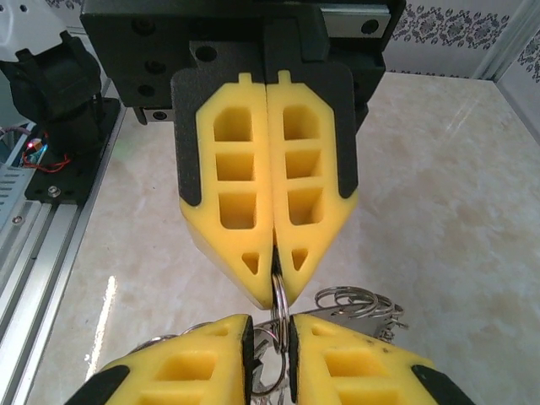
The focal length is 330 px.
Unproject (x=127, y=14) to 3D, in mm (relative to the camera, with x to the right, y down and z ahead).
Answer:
(-41, -54, 93)

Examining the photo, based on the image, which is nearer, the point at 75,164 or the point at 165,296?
the point at 165,296

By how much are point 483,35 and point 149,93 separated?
0.801 meters

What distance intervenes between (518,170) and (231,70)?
0.603m

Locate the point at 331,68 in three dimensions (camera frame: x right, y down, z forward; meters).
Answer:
(0.018, -0.041, 0.098)

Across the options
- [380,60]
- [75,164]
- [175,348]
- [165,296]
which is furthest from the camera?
[75,164]

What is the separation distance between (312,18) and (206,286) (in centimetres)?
31.0

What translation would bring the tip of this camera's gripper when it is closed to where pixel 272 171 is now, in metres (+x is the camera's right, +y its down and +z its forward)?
(0.000, -0.045, 0.001)

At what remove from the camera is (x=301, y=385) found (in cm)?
6.4

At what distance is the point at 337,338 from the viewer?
0.075 metres

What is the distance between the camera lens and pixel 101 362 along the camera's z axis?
307 millimetres

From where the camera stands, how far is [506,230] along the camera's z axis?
45.6 centimetres

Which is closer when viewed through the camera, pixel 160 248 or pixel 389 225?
pixel 160 248

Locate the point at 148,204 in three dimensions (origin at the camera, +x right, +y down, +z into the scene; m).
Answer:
(-0.152, -0.002, 0.416)

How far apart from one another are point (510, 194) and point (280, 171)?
0.544 m

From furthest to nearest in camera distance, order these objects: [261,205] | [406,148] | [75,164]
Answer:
[406,148]
[75,164]
[261,205]

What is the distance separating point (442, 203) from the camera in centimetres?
47.2

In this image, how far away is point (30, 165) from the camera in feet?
1.384

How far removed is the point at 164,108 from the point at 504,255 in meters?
0.471

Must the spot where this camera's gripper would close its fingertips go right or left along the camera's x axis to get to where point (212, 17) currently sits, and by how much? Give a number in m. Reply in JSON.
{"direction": "left", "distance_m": 0.018}

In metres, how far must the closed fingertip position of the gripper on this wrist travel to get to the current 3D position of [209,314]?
0.271

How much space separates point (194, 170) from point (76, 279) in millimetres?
330

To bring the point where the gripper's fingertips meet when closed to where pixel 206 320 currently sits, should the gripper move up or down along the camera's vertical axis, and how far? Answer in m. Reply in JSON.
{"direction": "down", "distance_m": 0.082}

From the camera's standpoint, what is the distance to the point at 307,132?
0.103 m

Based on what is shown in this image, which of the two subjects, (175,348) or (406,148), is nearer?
(175,348)

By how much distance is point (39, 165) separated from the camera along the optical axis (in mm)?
419

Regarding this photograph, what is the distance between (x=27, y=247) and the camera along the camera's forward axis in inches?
14.39
